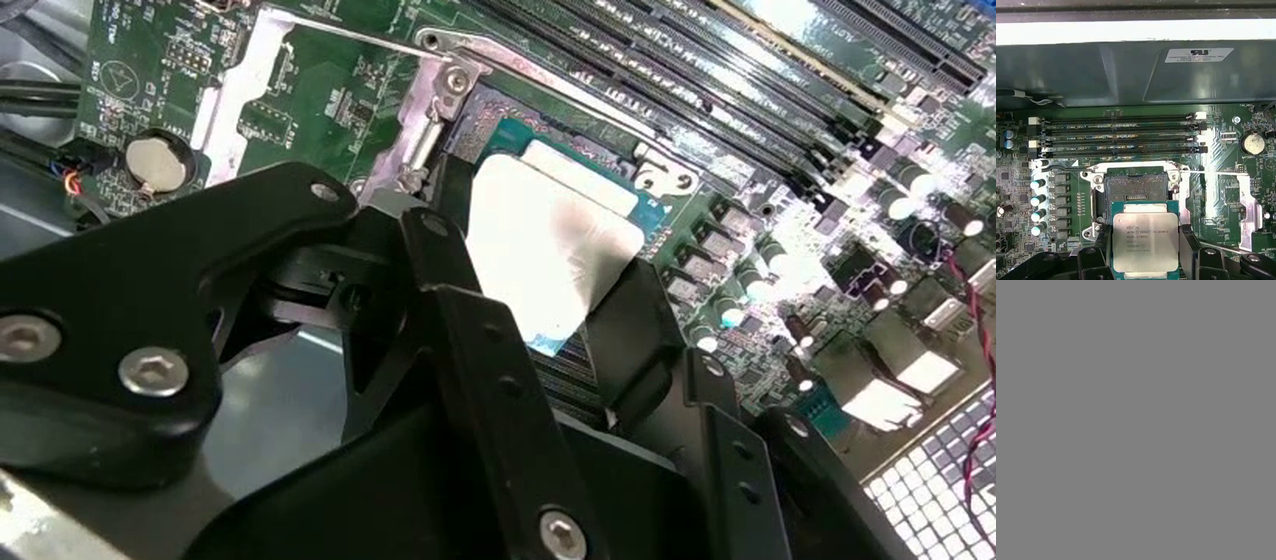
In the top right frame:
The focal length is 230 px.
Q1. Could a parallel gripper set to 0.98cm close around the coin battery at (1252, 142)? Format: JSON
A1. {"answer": false}

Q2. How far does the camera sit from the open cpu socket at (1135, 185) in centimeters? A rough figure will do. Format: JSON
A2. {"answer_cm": 21}

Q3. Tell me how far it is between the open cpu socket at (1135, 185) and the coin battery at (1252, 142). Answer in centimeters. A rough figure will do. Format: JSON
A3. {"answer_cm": 12}

